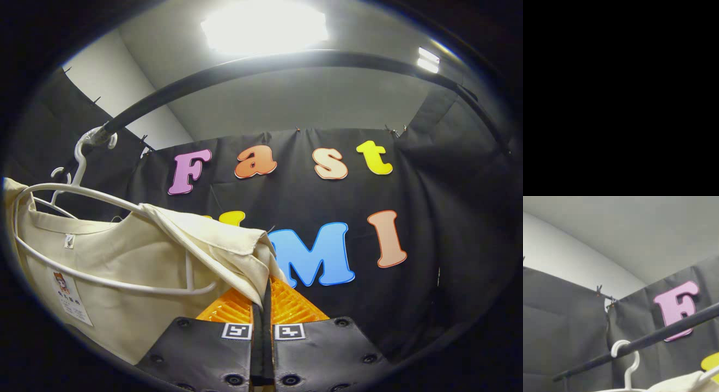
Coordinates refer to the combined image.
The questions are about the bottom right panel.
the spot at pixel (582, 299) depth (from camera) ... 147.1 cm
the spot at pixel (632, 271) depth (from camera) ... 352.0 cm
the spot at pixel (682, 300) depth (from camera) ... 115.4 cm
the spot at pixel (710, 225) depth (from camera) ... 254.4 cm
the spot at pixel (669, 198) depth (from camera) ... 233.6 cm
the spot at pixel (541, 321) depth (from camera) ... 109.2 cm
